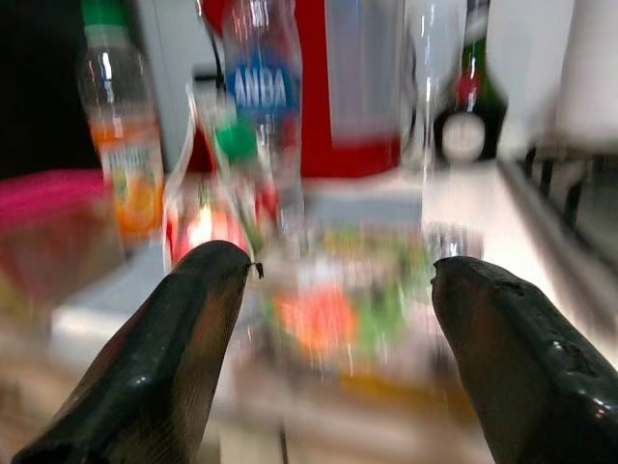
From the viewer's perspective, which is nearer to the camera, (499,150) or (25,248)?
(25,248)

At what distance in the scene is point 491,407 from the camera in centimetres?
7.4

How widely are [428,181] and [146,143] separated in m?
0.33

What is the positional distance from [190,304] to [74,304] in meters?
0.22

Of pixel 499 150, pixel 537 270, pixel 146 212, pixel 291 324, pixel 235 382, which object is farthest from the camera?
pixel 499 150

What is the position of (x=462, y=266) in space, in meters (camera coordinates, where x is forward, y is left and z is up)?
(0.090, -0.036, -0.009)

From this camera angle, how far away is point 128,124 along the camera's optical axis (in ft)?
1.01

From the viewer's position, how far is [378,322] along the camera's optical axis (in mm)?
153

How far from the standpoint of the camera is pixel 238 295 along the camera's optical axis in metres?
0.10

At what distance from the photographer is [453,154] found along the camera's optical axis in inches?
21.10

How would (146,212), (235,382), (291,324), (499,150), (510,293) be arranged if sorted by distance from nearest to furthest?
1. (510,293)
2. (291,324)
3. (235,382)
4. (146,212)
5. (499,150)

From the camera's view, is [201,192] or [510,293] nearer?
[510,293]

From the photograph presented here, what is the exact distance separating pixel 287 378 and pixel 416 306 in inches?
2.64

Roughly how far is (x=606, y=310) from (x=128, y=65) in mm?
347

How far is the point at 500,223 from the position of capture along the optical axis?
0.33 m

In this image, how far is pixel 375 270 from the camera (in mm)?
194

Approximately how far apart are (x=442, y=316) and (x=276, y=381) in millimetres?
107

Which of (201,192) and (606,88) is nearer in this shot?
(201,192)

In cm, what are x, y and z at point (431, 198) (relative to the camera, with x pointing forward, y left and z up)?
(42.4, -13.4, 3.1)

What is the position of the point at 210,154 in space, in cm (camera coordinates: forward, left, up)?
(23.6, 5.9, 4.4)

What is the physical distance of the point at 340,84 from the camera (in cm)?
46.6

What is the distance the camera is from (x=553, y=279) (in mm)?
233

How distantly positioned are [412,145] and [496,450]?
548 mm
